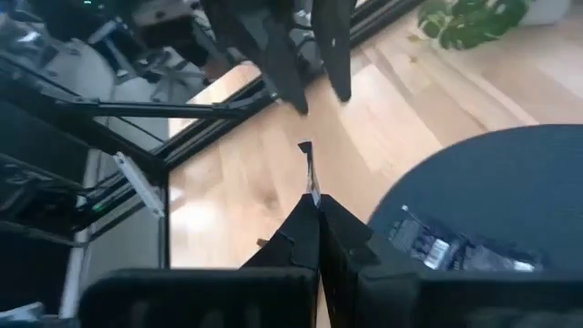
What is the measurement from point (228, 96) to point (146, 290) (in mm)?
658

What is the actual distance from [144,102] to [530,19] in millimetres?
588

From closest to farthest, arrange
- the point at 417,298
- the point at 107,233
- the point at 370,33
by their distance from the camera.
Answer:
the point at 417,298
the point at 370,33
the point at 107,233

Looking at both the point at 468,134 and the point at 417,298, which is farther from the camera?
the point at 468,134

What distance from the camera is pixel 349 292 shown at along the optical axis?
2.65 inches

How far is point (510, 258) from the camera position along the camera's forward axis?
0.943ft

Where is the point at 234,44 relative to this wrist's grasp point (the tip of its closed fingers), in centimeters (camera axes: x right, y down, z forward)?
(-4.5, -9.1, 7.1)

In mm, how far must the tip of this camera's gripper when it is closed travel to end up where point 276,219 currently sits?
347

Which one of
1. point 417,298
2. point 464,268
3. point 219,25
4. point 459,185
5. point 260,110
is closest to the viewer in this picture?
point 417,298

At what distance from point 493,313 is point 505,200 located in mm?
342

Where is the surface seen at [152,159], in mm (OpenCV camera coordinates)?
(-288, -7, 615)

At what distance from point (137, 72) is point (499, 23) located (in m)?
2.307

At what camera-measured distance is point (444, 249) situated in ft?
1.047

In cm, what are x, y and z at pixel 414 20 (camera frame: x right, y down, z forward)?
(20.7, -24.0, 49.5)

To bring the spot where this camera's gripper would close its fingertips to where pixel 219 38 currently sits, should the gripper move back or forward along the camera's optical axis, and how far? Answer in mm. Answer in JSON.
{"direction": "forward", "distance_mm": 78}

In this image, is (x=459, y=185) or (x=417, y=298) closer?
(x=417, y=298)

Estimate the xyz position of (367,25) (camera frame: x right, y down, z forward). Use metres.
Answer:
(0.136, -0.246, 0.526)

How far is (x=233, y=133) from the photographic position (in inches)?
23.54

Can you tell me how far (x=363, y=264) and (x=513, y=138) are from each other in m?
0.365

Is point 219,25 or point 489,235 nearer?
point 219,25

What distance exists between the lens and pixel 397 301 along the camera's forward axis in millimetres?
46

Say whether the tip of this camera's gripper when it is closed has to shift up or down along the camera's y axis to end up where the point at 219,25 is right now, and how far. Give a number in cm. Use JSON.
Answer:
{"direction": "up", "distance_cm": 10.2}

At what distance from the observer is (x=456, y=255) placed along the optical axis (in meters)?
0.311

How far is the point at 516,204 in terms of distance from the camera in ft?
1.002

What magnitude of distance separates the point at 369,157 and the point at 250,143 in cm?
23.5

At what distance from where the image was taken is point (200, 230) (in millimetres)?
517

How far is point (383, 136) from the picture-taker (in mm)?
422
